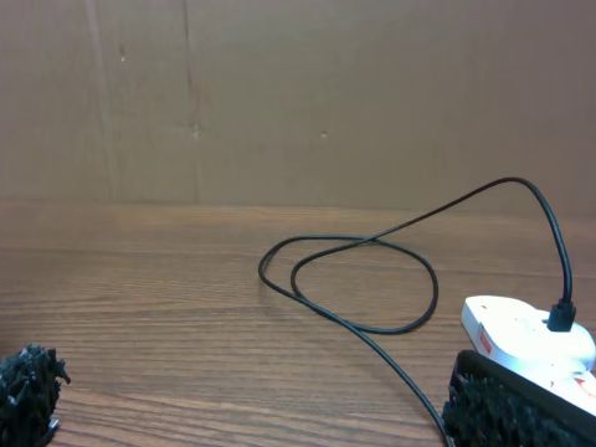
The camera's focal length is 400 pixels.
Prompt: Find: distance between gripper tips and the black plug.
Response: Approx. 28 centimetres.

